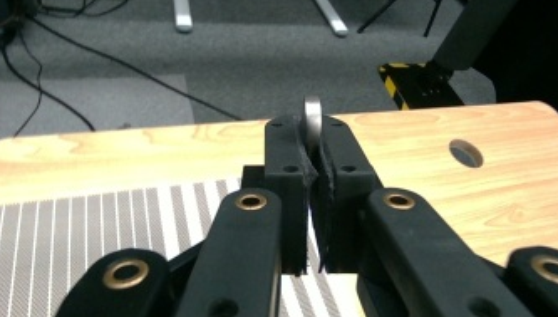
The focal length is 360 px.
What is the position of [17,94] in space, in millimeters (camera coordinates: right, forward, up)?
(-879, 1211, 214)

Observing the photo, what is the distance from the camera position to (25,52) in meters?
1.329

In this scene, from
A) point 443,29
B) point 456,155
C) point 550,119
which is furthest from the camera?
point 443,29

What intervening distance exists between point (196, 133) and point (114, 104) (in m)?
0.995

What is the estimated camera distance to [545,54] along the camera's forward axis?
1.247 meters

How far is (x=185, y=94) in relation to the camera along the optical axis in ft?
4.469

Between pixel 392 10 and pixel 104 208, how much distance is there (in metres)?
2.203

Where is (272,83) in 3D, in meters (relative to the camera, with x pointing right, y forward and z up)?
(-0.028, 1.507, 0.313)

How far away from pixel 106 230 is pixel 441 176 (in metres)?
0.380

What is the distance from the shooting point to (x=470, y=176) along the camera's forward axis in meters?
0.462

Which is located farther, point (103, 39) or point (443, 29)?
point (443, 29)

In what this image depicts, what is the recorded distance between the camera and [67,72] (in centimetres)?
131.1

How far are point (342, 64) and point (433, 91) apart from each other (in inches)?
16.67

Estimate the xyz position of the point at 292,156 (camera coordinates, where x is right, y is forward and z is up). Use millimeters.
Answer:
(3, 92, 0)

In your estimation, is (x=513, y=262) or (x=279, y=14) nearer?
(x=513, y=262)

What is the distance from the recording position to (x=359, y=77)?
5.436 feet

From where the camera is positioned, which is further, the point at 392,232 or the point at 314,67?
the point at 314,67

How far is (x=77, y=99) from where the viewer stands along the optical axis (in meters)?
1.245

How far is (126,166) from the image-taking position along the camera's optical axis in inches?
14.24

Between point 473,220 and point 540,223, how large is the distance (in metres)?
0.096

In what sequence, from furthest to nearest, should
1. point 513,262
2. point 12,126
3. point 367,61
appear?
point 367,61
point 12,126
point 513,262

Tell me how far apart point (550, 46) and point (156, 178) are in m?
1.422

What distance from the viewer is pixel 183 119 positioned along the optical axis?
128.4 centimetres
